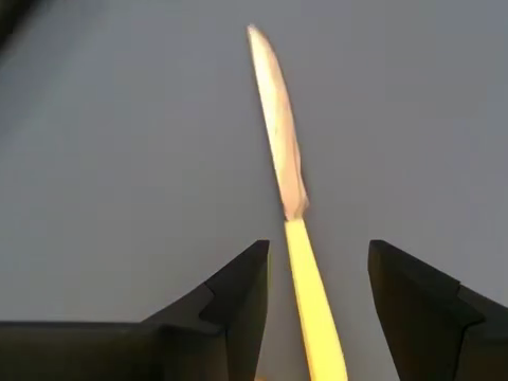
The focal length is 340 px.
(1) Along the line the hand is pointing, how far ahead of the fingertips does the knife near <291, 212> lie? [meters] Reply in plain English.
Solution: Along where the gripper points, the separation between its tips and the knife near <291, 212> is 0.079 m.
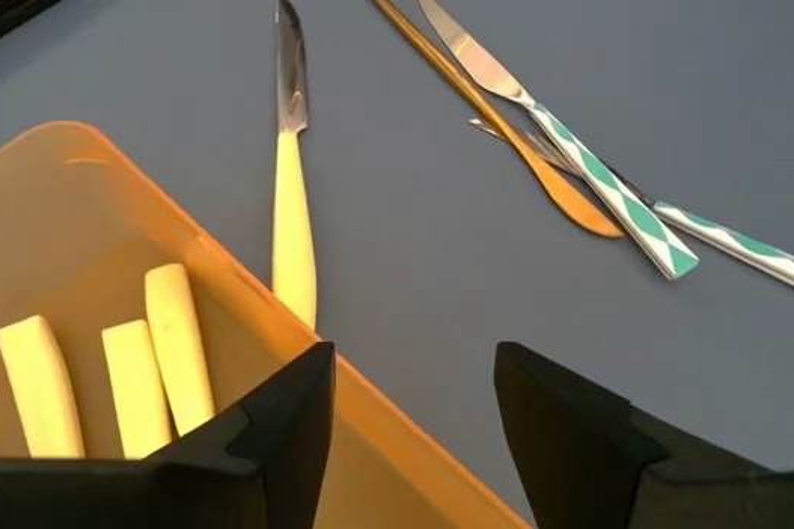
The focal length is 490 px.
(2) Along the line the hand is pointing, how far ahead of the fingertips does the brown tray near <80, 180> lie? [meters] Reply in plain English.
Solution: Along where the gripper points, the separation between its tips and the brown tray near <80, 180> is 0.120 m.
